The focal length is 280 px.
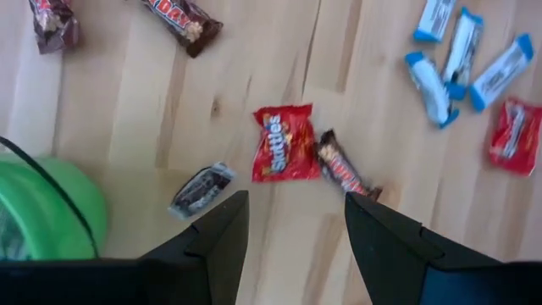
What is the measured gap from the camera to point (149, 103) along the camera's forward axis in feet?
0.862

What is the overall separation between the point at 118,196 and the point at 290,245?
180mm

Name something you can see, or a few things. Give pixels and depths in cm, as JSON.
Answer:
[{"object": "small dark wrapped bar", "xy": [201, 188], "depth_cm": 26.0}, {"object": "green bucket", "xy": [42, 211], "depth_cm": 14.4}, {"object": "brown bar", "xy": [344, 169], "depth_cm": 26.6}, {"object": "red packet", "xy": [282, 141], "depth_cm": 26.5}]

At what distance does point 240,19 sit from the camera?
269 mm

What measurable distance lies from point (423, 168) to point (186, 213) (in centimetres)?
25.7

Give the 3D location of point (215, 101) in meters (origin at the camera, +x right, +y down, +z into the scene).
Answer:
(-0.057, -0.053, 0.271)

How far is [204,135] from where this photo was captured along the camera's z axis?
27.2 cm

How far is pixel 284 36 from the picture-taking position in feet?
0.907

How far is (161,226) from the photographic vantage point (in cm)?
27.1

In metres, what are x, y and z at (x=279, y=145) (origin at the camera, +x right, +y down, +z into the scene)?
(0.006, -0.009, 0.265)

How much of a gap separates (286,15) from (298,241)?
23.3 centimetres

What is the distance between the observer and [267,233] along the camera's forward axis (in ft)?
0.938

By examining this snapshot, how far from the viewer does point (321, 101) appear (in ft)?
0.936

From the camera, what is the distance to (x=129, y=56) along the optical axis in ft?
0.846

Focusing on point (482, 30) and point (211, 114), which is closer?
point (211, 114)

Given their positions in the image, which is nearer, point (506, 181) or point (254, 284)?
point (254, 284)

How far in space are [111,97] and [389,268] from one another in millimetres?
275
